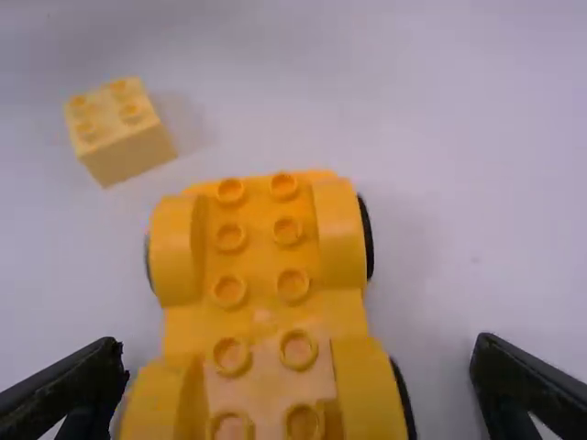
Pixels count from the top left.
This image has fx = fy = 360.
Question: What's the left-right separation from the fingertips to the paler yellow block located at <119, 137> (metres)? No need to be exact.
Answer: left 0.07 m

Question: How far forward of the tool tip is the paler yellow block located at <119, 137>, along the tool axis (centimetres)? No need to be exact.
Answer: 7 cm

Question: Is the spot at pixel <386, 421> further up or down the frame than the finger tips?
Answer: down

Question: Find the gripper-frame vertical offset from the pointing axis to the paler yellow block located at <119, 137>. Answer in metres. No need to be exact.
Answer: up 0.04 m

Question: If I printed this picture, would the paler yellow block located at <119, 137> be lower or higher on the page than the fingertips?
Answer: higher

